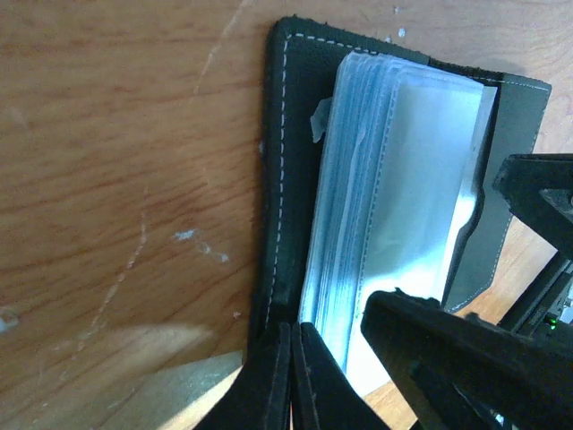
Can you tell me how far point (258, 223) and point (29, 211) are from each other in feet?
0.149

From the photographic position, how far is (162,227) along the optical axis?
0.069 m

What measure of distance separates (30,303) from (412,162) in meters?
0.092

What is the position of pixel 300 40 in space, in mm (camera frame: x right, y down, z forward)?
(3, -36, 73)

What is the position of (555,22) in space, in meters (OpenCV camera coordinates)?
(0.134, -0.095, 0.171)

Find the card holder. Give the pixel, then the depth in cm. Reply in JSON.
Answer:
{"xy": [291, 135], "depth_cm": 7.8}

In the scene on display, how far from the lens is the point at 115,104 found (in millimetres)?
57

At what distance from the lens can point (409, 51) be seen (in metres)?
0.102

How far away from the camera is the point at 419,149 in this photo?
9.7cm

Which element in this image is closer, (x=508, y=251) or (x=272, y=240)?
(x=272, y=240)

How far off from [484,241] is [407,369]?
0.386ft

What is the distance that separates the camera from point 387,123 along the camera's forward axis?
0.084 m

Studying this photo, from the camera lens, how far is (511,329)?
305 mm

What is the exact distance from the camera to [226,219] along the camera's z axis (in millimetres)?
78

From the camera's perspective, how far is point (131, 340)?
7.1cm

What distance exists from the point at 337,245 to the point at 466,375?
0.041m

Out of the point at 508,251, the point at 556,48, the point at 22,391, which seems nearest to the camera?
the point at 22,391

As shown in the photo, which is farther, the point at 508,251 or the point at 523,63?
the point at 508,251
